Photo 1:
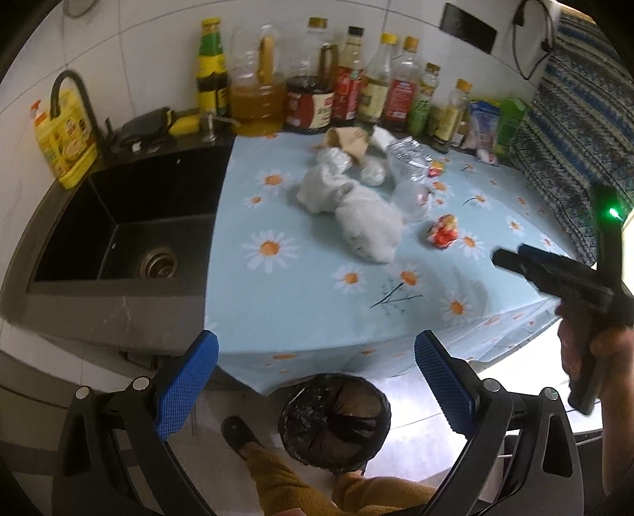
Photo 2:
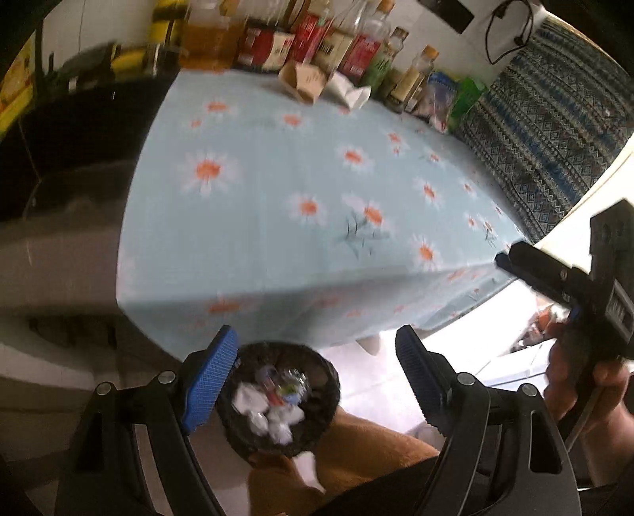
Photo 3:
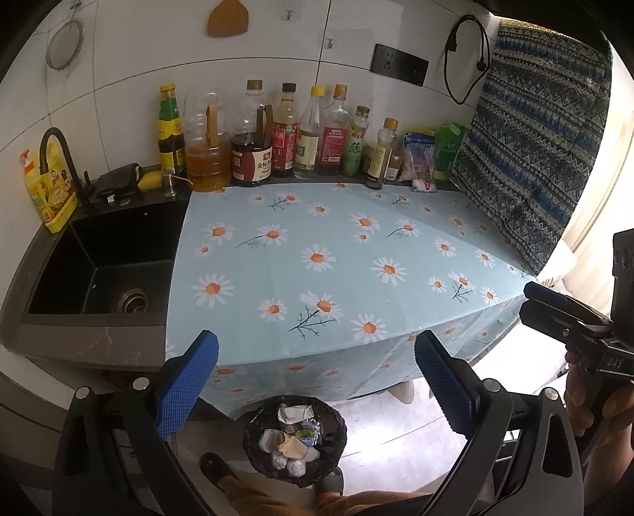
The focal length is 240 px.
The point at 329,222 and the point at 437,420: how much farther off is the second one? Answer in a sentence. My estimate is 48.1 cm.
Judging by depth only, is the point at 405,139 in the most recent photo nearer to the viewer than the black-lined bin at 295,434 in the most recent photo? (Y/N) N.
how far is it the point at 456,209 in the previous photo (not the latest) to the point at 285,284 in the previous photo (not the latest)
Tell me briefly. Somewhere around 32.4 cm.
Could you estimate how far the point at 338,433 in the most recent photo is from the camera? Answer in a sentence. I'd estimate 51.2 cm.
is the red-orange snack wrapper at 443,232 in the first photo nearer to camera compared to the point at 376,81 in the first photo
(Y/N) Y.
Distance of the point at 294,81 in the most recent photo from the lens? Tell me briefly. Roughly 47.0 cm from the viewpoint.
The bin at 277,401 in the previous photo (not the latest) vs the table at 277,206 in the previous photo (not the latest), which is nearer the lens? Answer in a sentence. The closer one is the table.
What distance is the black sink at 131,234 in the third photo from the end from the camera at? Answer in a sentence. The depth is 49.7 cm.
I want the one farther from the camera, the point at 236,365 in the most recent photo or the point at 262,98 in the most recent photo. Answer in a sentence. I think the point at 262,98 in the most recent photo.
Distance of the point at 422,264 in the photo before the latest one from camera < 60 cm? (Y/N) Y.
